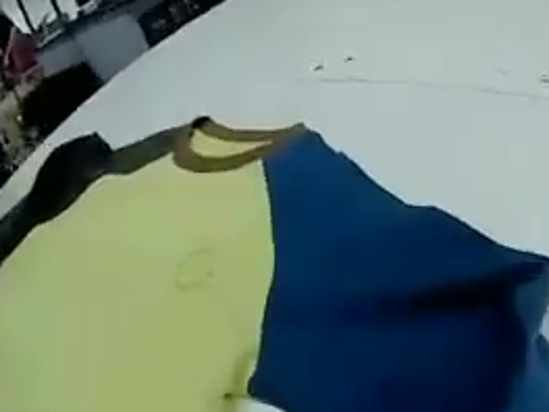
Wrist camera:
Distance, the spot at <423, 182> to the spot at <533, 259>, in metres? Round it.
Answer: About 0.10 m
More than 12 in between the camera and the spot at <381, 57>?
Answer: Yes
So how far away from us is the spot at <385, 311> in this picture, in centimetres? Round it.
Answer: About 21 cm
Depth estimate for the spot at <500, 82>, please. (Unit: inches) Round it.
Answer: About 13 in
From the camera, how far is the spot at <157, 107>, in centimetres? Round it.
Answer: About 54 cm
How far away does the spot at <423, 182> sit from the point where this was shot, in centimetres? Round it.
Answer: About 27 cm
